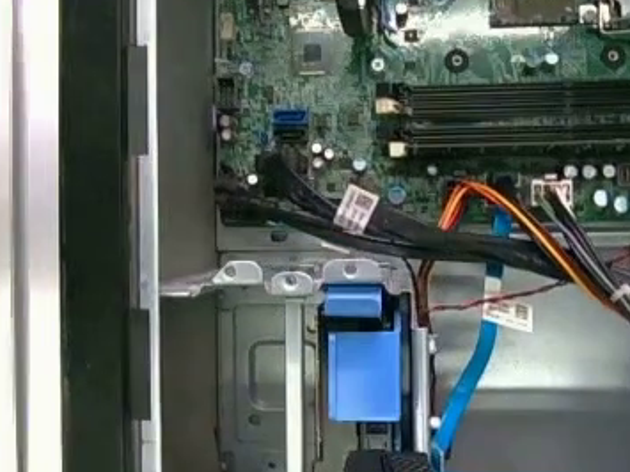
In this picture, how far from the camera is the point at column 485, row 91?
About 33.5 cm.
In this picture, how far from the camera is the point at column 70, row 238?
About 20.1 cm.
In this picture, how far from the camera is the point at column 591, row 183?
About 33.2 cm.
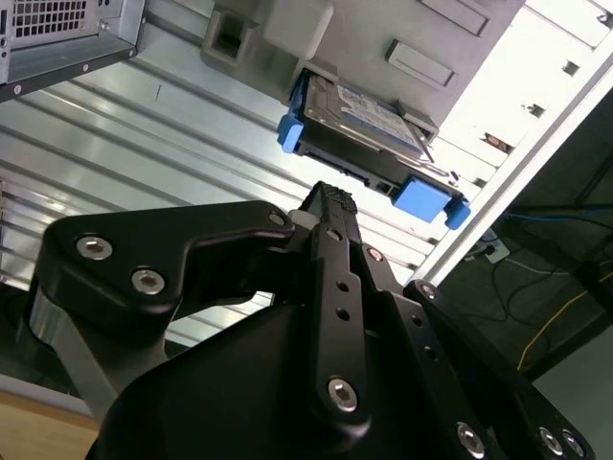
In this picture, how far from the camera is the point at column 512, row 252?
About 136.1 cm.
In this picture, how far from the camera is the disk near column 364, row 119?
About 23.9 cm.
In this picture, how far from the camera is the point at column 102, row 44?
About 27.7 cm.
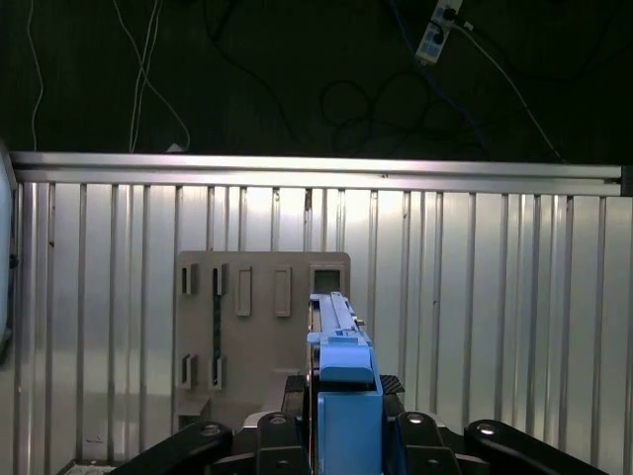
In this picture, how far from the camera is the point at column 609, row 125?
About 129.5 cm.
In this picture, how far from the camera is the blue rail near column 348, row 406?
About 12.4 cm.
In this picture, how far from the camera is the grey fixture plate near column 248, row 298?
About 46.4 cm.
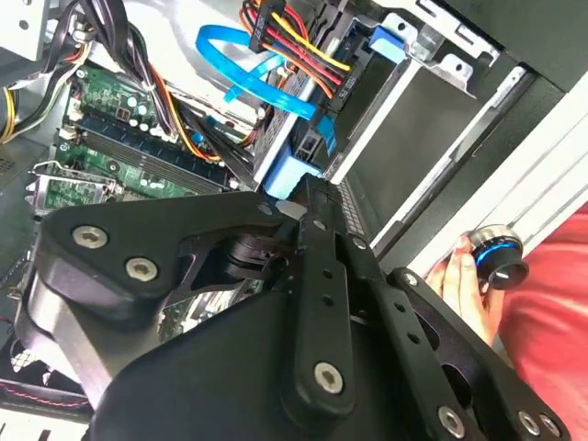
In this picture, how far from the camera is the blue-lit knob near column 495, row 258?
About 41.6 cm.
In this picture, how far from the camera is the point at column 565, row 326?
About 59.4 cm.
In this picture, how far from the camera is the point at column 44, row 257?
About 6.4 cm.
